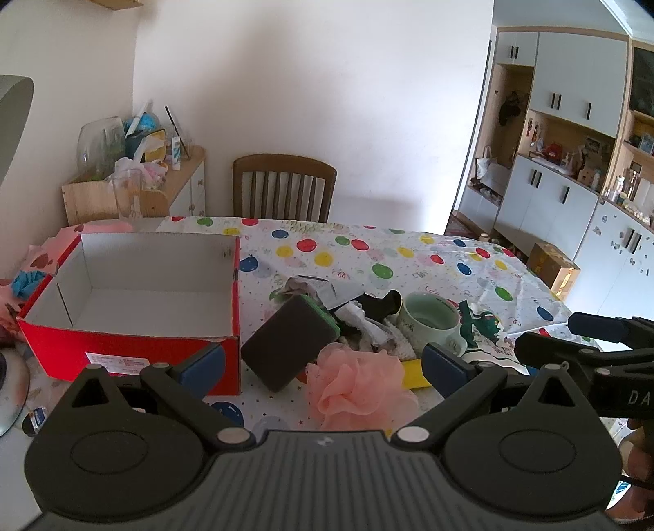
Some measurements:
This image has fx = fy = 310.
the spot at pixel (406,157) distance from viewpoint	1.374 m
the spot at pixel (88,158) distance from viewpoint	0.592 m
the spot at pixel (551,143) distance from viewpoint	2.059 m
the spot at pixel (112,238) distance from viewpoint	0.397 m
the spot at pixel (92,169) distance from viewpoint	0.641 m
the spot at pixel (335,18) distance from viewpoint	0.952 m
depth reading for the spot at pixel (233,212)	1.349 m
distance between the spot at pixel (88,158) and the spot at pixel (233,212)	0.786 m
